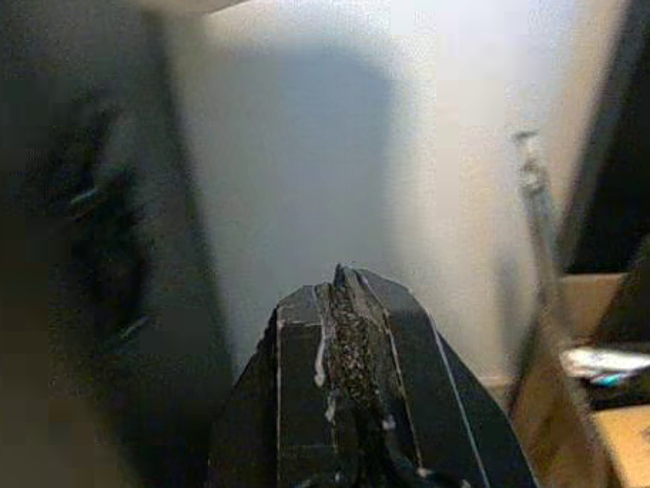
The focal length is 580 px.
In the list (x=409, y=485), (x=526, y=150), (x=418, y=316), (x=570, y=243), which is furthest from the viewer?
(x=570, y=243)

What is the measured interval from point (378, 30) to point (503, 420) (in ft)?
1.835

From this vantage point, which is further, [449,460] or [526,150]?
[526,150]

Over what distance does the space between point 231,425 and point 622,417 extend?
23.27 inches

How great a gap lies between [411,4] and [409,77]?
75 mm

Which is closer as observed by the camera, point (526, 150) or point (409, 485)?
point (409, 485)

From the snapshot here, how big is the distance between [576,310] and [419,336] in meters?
0.613

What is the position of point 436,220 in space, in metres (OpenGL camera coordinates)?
(0.139, 0.030, -0.737)

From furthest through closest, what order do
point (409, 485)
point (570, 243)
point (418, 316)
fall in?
1. point (570, 243)
2. point (418, 316)
3. point (409, 485)

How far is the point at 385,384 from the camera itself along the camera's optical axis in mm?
71

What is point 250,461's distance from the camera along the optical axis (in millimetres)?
64

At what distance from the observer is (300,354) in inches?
2.96

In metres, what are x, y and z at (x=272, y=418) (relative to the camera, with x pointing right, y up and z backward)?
(-0.006, -0.021, -0.068)

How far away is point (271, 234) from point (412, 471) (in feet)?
2.291

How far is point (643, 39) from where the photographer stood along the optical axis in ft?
1.560

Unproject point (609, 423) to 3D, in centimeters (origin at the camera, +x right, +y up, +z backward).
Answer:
(26.6, -16.7, -56.1)

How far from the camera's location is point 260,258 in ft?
2.560

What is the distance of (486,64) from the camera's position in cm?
60.9

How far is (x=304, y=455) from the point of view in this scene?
0.208 ft

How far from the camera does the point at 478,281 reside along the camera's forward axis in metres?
0.809

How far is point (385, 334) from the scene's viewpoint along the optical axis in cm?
7.7

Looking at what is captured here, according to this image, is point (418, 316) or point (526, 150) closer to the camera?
point (418, 316)

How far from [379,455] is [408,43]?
577 mm
